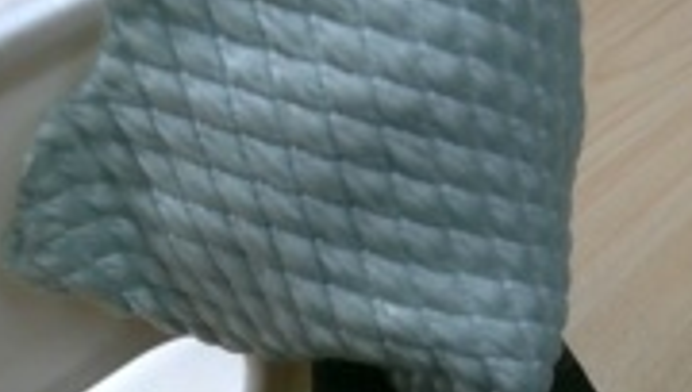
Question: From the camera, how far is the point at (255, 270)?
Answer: About 0.078 meters

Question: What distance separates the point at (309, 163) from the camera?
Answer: About 0.074 meters

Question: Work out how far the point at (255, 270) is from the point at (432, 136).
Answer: About 0.021 meters

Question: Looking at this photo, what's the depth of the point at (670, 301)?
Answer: About 0.225 meters

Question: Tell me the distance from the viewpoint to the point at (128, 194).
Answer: About 0.080 meters

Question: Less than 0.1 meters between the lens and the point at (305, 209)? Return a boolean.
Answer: True

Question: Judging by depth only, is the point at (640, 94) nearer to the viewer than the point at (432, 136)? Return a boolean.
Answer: False

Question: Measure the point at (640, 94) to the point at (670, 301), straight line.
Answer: About 0.096 meters

